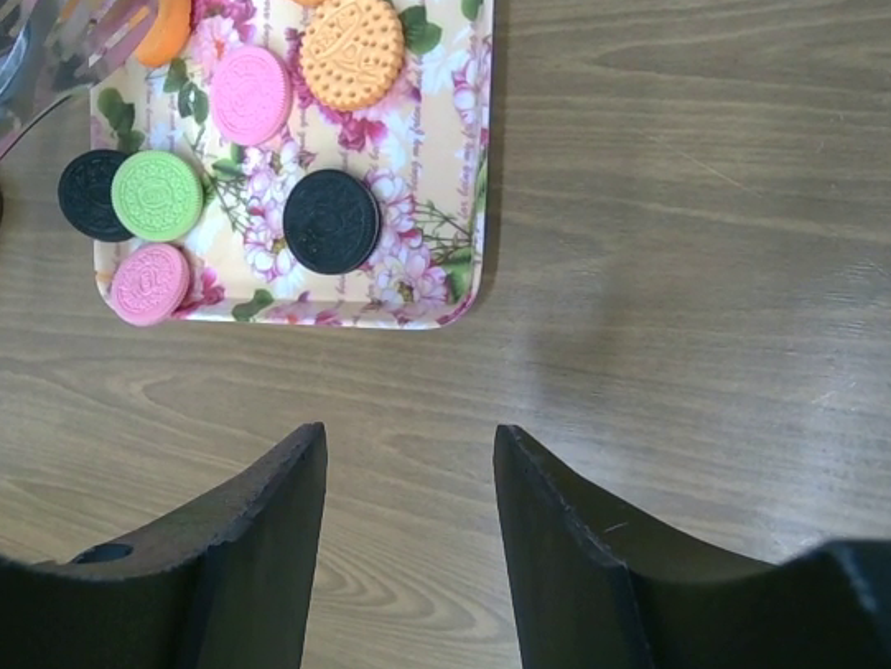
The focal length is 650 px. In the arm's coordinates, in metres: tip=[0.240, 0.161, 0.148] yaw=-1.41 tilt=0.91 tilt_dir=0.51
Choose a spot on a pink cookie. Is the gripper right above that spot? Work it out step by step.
Pink cookie: at (249, 84)
Spot straight below the gripper: (538, 389)
Error right in the picture ≈ -0.132 m
Error up in the picture ≈ 0.141 m
Picture right, in the arm's axes = (cos(yaw), sin(yaw)) = (cos(-1.41), sin(-1.41)) = (0.160, -0.987)
Picture up, in the arm's axes = (-sin(yaw), cos(yaw)) = (0.987, 0.160)
Move = error right × picture right + error up × picture up = -0.132 × (0.160, -0.987) + 0.141 × (0.987, 0.160) = (0.118, 0.153) m
New position = tip + move = (0.240, 0.161) + (0.118, 0.153) = (0.358, 0.314) m
Length of the move = √(0.118² + 0.153²) = 0.193 m
Lined up (within 0.02 m)? 0.193 ≥ 0.02, so no
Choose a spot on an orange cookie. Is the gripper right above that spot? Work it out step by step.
Orange cookie: at (353, 56)
Spot straight below the gripper: (538, 389)
Error right in the picture ≈ -0.074 m
Error up in the picture ≈ 0.143 m
Picture right, in the arm's axes = (cos(yaw), sin(yaw)) = (cos(-1.41), sin(-1.41)) = (0.160, -0.987)
Picture up, in the arm's axes = (-sin(yaw), cos(yaw)) = (0.987, 0.160)
Move = error right × picture right + error up × picture up = -0.074 × (0.160, -0.987) + 0.143 × (0.987, 0.160) = (0.129, 0.096) m
New position = tip + move = (0.240, 0.161) + (0.129, 0.096) = (0.369, 0.257) m
Length of the move = √(0.129² + 0.096²) = 0.161 m
Lined up (within 0.02 m)? 0.161 ≥ 0.02, so no
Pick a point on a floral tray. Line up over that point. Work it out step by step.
Floral tray: at (414, 145)
Spot straight below the gripper: (538, 389)
Error right in the picture ≈ -0.052 m
Error up in the picture ≈ 0.106 m
Picture right, in the arm's axes = (cos(yaw), sin(yaw)) = (cos(-1.41), sin(-1.41)) = (0.160, -0.987)
Picture up, in the arm's axes = (-sin(yaw), cos(yaw)) = (0.987, 0.160)
Move = error right × picture right + error up × picture up = -0.052 × (0.160, -0.987) + 0.106 × (0.987, 0.160) = (0.096, 0.068) m
New position = tip + move = (0.240, 0.161) + (0.096, 0.068) = (0.336, 0.229) m
Length of the move = √(0.096² + 0.068²) = 0.118 m
Lined up already (within 0.02 m)? 0.118 ≥ 0.02, so no
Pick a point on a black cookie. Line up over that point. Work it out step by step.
Black cookie: at (330, 211)
Spot straight below the gripper: (538, 389)
Error right in the picture ≈ -0.088 m
Error up in the picture ≈ 0.078 m
Picture right, in the arm's axes = (cos(yaw), sin(yaw)) = (cos(-1.41), sin(-1.41)) = (0.160, -0.987)
Picture up, in the arm's axes = (-sin(yaw), cos(yaw)) = (0.987, 0.160)
Move = error right × picture right + error up × picture up = -0.088 × (0.160, -0.987) + 0.078 × (0.987, 0.160) = (0.063, 0.099) m
New position = tip + move = (0.240, 0.161) + (0.063, 0.099) = (0.303, 0.260) m
Length of the move = √(0.063² + 0.099²) = 0.117 m
Lined up already (within 0.02 m)? 0.117 ≥ 0.02, so no
